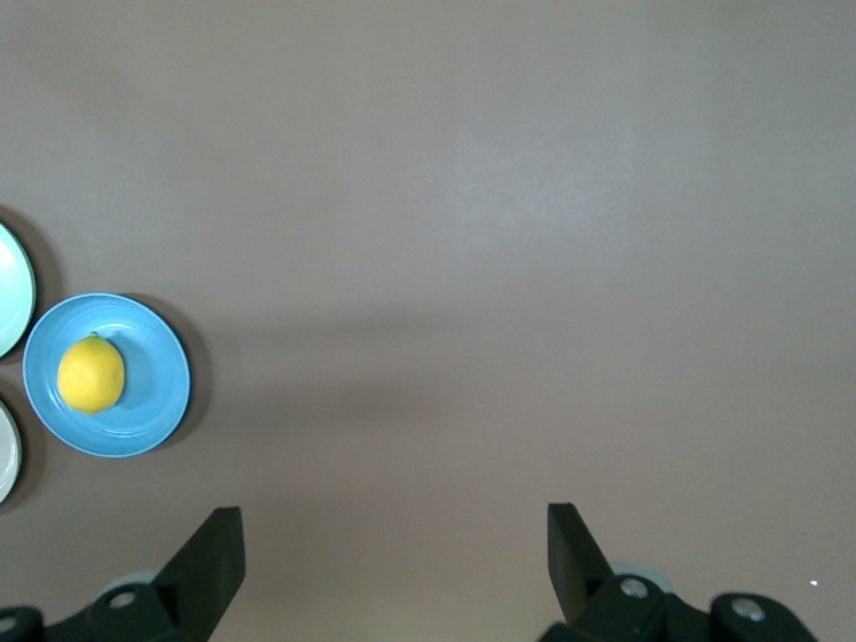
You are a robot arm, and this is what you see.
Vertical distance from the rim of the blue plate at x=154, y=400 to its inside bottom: 1.4 cm
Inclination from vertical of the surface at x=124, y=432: 74 degrees
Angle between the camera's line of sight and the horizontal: 81 degrees
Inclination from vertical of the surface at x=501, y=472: 90 degrees
